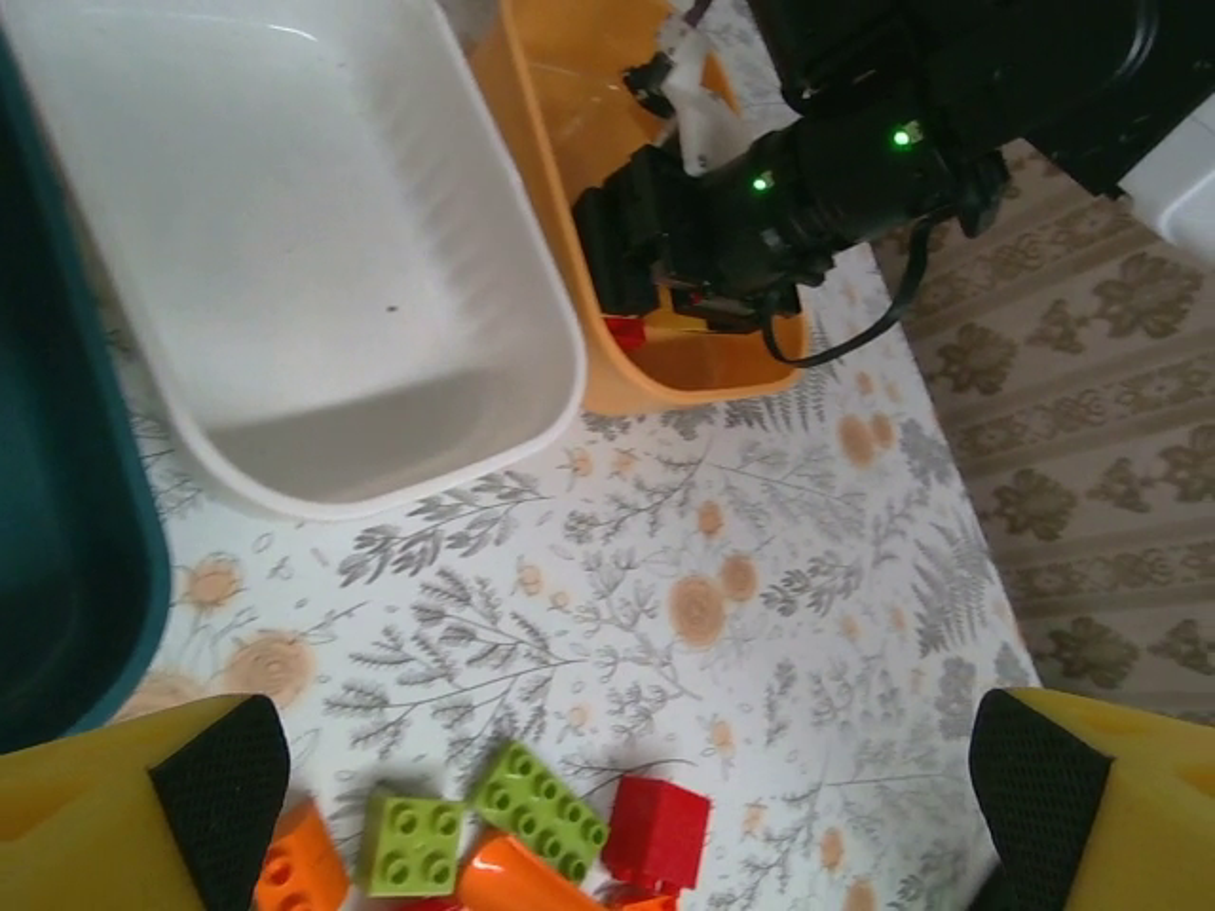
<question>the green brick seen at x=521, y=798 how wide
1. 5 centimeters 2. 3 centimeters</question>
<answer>2</answer>
